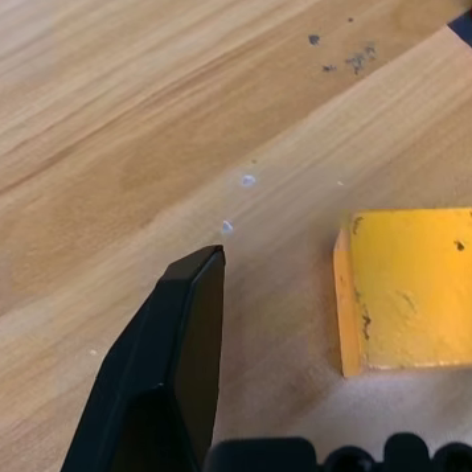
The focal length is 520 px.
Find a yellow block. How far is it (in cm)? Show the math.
Pixel: (418, 273)
Endpoints: (414, 211), (429, 365)
Size in the image = sqrt((429 - 414)^2 + (365 - 211)^2) = 155 px
Actual size ≈ 3.9 cm
Distance = focal length * actual size / size in the image = 520 * 3.9 / 155 = 13.1 cm
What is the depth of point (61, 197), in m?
0.174
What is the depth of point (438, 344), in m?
0.124
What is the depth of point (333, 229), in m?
0.174
